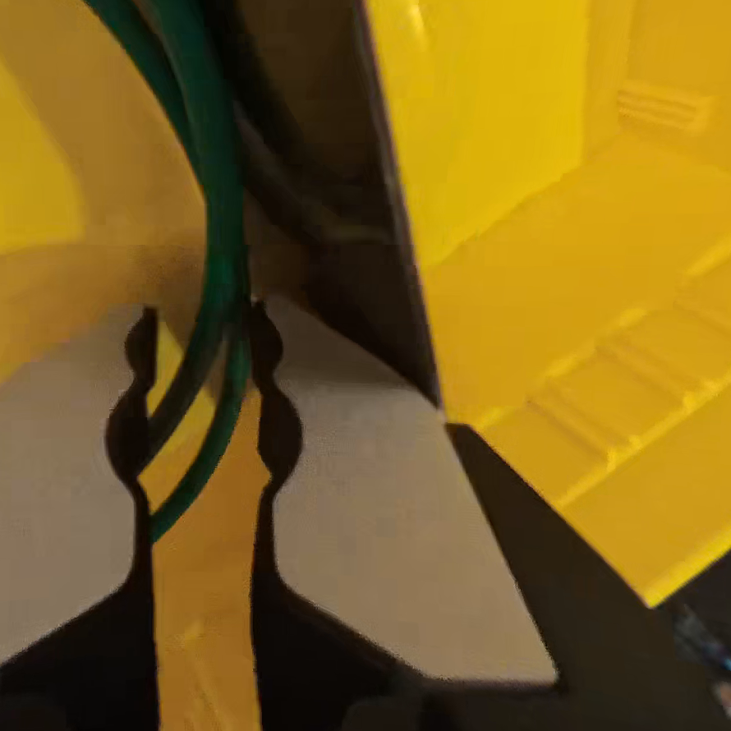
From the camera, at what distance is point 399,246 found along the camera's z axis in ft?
0.274

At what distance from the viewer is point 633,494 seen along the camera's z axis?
0.559ft

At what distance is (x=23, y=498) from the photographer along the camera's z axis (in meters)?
0.074

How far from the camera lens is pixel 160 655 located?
0.514 feet

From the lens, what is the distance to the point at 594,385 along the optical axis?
187 mm

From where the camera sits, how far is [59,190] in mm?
125

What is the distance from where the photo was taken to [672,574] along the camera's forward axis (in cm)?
15.9
